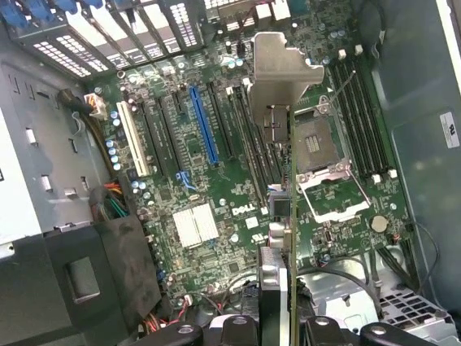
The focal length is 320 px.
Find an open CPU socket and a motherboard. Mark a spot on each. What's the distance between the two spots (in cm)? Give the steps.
Open CPU socket: at (321, 155), depth ≈ 37.8 cm
Motherboard: at (204, 219), depth ≈ 37.0 cm
Difference across the image ≈ 15.6 cm
Depth difference = 37.8 − 37.0 = 0.8 cm
Distance = √(difference across the image² + depth difference²) = √(15.6² + 0.8²) = 15.6 cm
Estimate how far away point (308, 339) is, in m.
0.099
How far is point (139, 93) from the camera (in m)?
0.369
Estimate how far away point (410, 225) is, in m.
0.383
